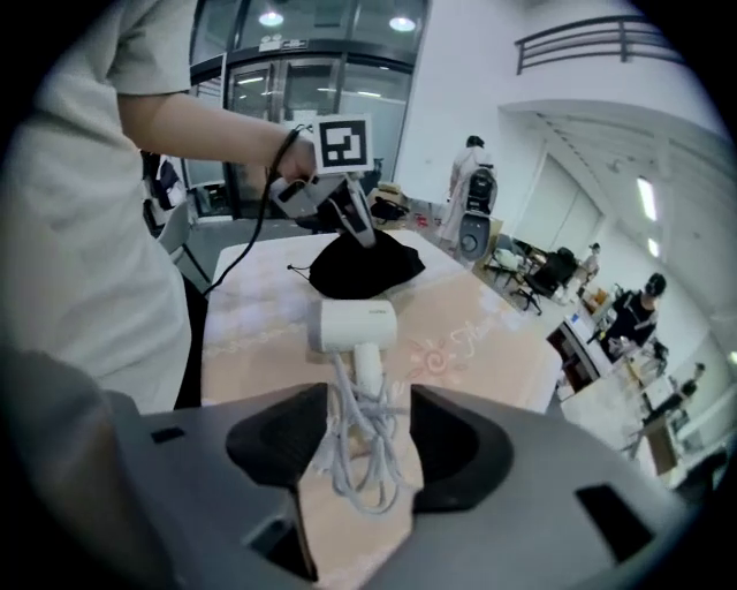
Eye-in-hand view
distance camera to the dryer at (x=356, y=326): 23.0 centimeters.
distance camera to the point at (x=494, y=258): 253.4 centimeters.
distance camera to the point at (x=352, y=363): 24.3 centimeters.
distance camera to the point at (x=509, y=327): 36.2 centimeters.
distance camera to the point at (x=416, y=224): 186.2 centimeters.
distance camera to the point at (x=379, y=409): 19.1 centimeters.
